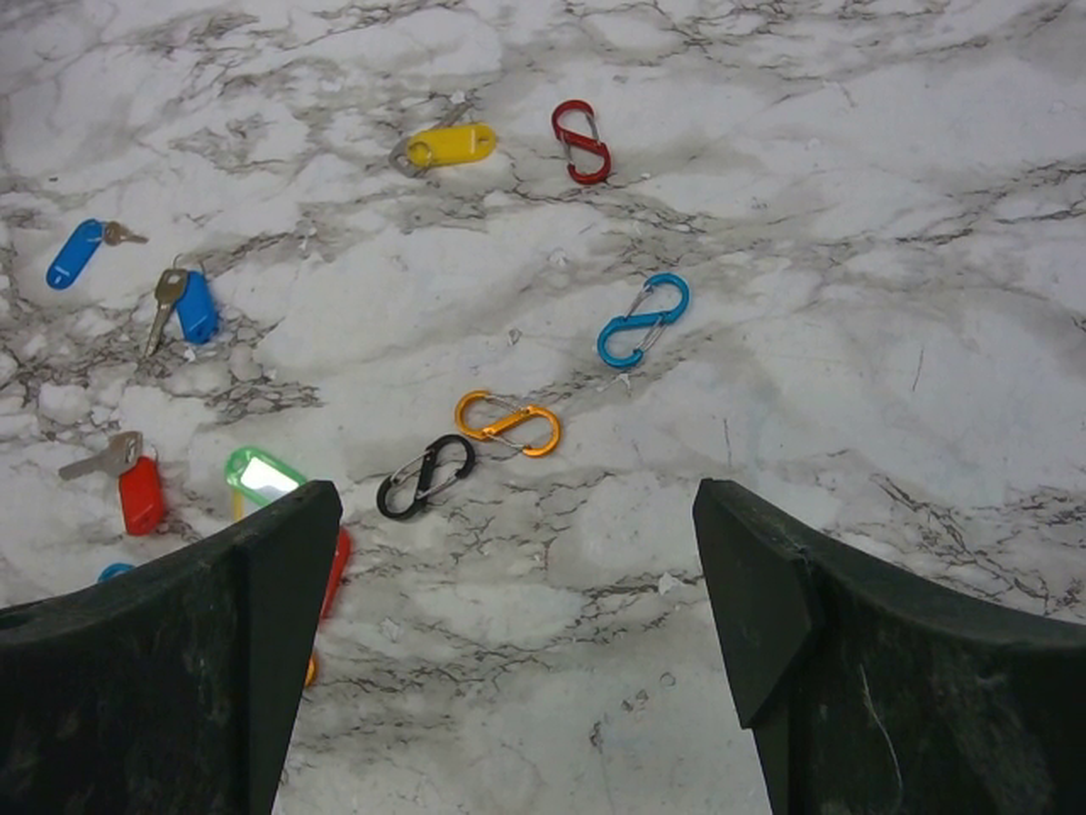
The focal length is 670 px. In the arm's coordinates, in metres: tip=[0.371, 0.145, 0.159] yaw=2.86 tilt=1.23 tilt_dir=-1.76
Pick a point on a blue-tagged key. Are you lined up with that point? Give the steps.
Blue-tagged key: pixel (197, 314)
Where the gripper would land if lowered straight down: (608, 565)
Error right in the image ≈ -0.219 m
Error up in the image ≈ 0.140 m
Image right, in the arm's axes = (cos(yaw), sin(yaw)) = (cos(2.86), sin(2.86)) = (-0.961, 0.278)
Image up, in the arm's axes = (-sin(yaw), cos(yaw)) = (-0.278, -0.961)
Move = error right · image right + error up · image up = -0.219 · (-0.961, 0.278) + 0.140 · (-0.278, -0.961) = (0.172, -0.195) m
New position = tip + move = (0.371, 0.145) + (0.172, -0.195) = (0.543, -0.050) m
Length of the move = √(0.172² + (-0.195)²) = 0.260 m
Lined up (within 0.02 m)? 0.260 ≥ 0.02, so no
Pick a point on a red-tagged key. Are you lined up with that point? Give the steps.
Red-tagged key: pixel (141, 488)
Where the gripper would land if lowered straight down: (608, 565)
Error right in the image ≈ -0.236 m
Error up in the image ≈ 0.045 m
Image right, in the arm's axes = (cos(yaw), sin(yaw)) = (cos(2.86), sin(2.86)) = (-0.961, 0.278)
Image up, in the arm's axes = (-sin(yaw), cos(yaw)) = (-0.278, -0.961)
Move = error right · image right + error up · image up = -0.236 · (-0.961, 0.278) + 0.045 · (-0.278, -0.961) = (0.214, -0.109) m
New position = tip + move = (0.371, 0.145) + (0.214, -0.109) = (0.585, 0.036) m
Length of the move = √(0.214² + (-0.109)²) = 0.240 m
Lined up (within 0.02 m)? 0.240 ≥ 0.02, so no
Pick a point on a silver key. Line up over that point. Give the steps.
Silver key: pixel (123, 454)
Where the gripper would land if lowered straight down: (608, 565)
Error right in the image ≈ -0.256 m
Error up in the image ≈ 0.065 m
Image right, in the arm's axes = (cos(yaw), sin(yaw)) = (cos(2.86), sin(2.86)) = (-0.961, 0.278)
Image up, in the arm's axes = (-sin(yaw), cos(yaw)) = (-0.278, -0.961)
Move = error right · image right + error up · image up = -0.256 · (-0.961, 0.278) + 0.065 · (-0.278, -0.961) = (0.228, -0.134) m
New position = tip + move = (0.371, 0.145) + (0.228, -0.134) = (0.599, 0.011) m
Length of the move = √(0.228² + (-0.134)²) = 0.264 m
Lined up to begin with (within 0.02 m)? 0.264 ≥ 0.02, so no
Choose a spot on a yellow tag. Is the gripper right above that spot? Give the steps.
Yellow tag: pixel (469, 143)
Where the gripper would land if lowered straight down: (608, 565)
Error right in the image ≈ -0.064 m
Error up in the image ≈ 0.223 m
Image right, in the arm's axes = (cos(yaw), sin(yaw)) = (cos(2.86), sin(2.86)) = (-0.961, 0.278)
Image up, in the arm's axes = (-sin(yaw), cos(yaw)) = (-0.278, -0.961)
Move = error right · image right + error up · image up = -0.064 · (-0.961, 0.278) + 0.223 · (-0.278, -0.961) = (0.000, -0.232) m
New position = tip + move = (0.371, 0.145) + (0.000, -0.232) = (0.371, -0.087) m
Length of the move = √(0.000² + (-0.232)²) = 0.232 m
Lined up (within 0.02 m)? 0.232 ≥ 0.02, so no
